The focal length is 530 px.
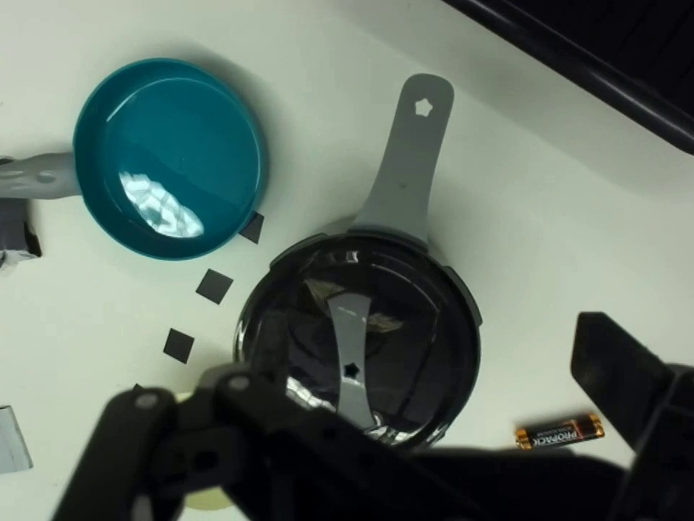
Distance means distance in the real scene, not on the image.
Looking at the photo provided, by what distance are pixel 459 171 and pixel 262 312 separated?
144mm

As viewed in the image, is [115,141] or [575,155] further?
[115,141]

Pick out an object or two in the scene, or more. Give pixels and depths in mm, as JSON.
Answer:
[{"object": "lid", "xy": [354, 338], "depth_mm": 230}]

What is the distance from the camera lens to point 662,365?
130mm

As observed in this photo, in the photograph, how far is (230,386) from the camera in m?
0.11

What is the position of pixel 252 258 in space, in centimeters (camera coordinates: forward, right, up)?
(33.4, -6.0, 0.1)

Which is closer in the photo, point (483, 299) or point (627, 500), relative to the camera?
point (627, 500)

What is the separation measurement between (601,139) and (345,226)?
14.9cm

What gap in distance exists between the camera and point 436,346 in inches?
9.36

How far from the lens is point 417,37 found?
0.967ft

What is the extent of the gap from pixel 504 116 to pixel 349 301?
0.15 metres

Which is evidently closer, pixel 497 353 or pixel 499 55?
pixel 499 55

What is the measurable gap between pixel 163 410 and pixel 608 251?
0.910 ft

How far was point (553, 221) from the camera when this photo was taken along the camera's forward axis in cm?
30.7

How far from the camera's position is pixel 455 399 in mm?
244

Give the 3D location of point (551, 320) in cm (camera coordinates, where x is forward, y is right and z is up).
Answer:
(32.0, 12.1, -3.5)

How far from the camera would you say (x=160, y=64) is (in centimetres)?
29.2

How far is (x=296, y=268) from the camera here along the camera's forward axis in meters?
0.24
